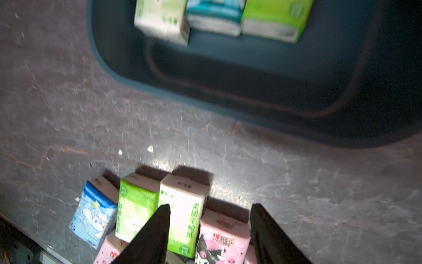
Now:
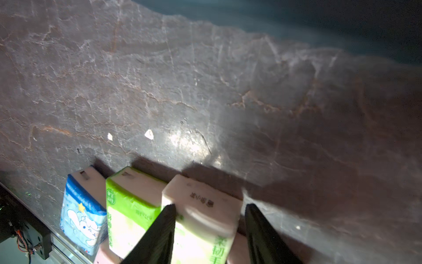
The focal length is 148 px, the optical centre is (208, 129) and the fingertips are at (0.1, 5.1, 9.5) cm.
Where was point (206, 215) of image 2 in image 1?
[187, 191]
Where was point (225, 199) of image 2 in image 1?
[198, 185]
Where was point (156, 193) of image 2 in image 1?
[155, 185]
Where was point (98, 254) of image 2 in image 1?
[103, 245]
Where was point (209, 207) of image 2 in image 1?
[188, 188]
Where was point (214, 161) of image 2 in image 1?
[192, 163]
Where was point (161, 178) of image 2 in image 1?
[157, 178]
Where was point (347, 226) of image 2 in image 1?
[263, 193]
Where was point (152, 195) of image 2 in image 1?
[153, 186]
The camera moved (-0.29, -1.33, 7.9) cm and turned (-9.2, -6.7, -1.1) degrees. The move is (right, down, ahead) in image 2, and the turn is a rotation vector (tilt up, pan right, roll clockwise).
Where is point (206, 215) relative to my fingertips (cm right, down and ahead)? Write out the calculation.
In image 1: (187, 191)
Lens distortion: small
Without the rotation = (187, 191) rotated by (9.2, 6.7, 1.1) degrees = (204, 164)
Shift in y = 164 - 215 = -51 px
Pixels from centre = 164 - 129 = 35 px
Depth = (focal length * move down - pixels from centre * move ahead) / shift = (148 * (-1.33) - 35 * 7.9) / (-51) = (-196.84 - 276.5) / (-51) = -473.34 / (-51) = 9.3 cm
Right of the camera ≈ -0.1 cm
Down from the camera ≈ 5.0 cm
From the fingertips = (right, down, depth) - fingertips = (-0.1, 5.0, 9.3) - (0.1, 5.1, 9.5) = (-0.2, -0.1, -0.2) cm
Is that point where the fingertips would close? yes
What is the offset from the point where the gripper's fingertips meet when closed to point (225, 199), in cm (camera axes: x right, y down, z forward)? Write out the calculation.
In image 1: (198, 185)
Lens distortion: small
Without the rotation = (198, 185) rotated by (9.2, 6.7, 1.1) degrees = (215, 159)
Shift in y = 159 - 199 = -40 px
Pixels from centre = 159 - 129 = 30 px
Depth = (focal length * move down - pixels from centre * move ahead) / shift = (148 * (-1.33) - 30 * 7.9) / (-40) = (-196.84 - 237) / (-40) = -433.84 / (-40) = 10.8 cm
Right of the camera ≈ 1.3 cm
Down from the camera ≈ 4.8 cm
From the fingertips = (right, down, depth) - fingertips = (1.3, 4.8, 10.8) - (0.1, 5.1, 9.5) = (1.2, -0.3, 1.3) cm
Is that point where the fingertips would close? maybe
